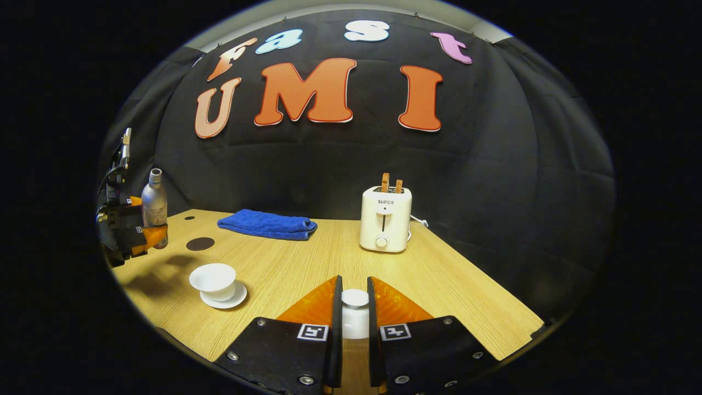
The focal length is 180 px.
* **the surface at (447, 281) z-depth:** 29 centimeters
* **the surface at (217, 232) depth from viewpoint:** 46 centimeters
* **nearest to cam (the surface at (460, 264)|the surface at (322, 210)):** the surface at (460, 264)
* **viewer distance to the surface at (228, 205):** 65 centimeters
